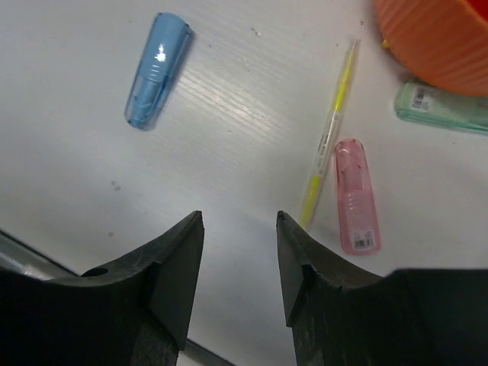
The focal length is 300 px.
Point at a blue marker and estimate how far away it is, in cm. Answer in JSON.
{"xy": [170, 34], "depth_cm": 21.1}
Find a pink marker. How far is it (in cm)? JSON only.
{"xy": [360, 230], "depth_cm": 21.5}
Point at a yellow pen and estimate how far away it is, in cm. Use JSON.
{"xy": [325, 148], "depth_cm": 22.2}
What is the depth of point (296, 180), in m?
0.23
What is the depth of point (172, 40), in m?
0.21
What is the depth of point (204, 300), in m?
0.24
